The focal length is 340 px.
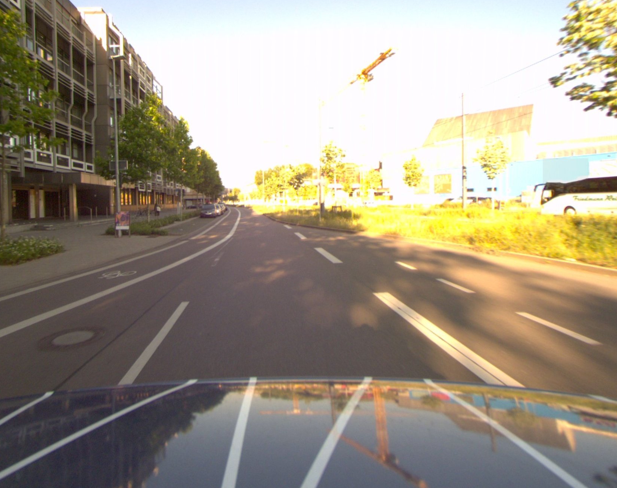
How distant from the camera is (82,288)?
683cm

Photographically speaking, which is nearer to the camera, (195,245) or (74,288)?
(74,288)

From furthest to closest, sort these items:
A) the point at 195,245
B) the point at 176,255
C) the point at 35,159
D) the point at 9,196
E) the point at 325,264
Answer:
the point at 35,159, the point at 9,196, the point at 195,245, the point at 176,255, the point at 325,264

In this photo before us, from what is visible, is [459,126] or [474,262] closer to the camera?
[474,262]

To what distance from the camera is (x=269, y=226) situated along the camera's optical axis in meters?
23.5

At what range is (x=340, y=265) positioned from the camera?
9176mm

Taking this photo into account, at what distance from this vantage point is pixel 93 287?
6913mm

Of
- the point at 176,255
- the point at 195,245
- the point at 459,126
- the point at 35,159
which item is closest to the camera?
the point at 176,255

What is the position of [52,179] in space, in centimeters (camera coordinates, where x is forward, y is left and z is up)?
(1921, 1659, 403)

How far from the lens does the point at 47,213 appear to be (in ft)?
84.1

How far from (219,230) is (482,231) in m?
15.7

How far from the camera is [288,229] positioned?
2059cm

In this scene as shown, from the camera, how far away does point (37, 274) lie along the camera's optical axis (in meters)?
7.84

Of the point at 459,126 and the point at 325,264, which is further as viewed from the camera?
the point at 459,126

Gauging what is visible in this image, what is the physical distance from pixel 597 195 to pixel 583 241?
77.4 ft

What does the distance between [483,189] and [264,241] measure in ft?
237

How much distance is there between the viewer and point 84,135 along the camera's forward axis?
27.8 metres

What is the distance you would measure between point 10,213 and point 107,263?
13.9 m

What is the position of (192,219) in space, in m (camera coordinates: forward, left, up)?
(32.35, 11.70, 2.40)

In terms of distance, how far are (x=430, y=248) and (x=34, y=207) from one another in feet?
91.5

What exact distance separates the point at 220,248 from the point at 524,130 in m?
95.2

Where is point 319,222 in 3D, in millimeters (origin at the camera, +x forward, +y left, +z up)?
(21978, -460, 1427)

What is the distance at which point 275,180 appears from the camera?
178 feet
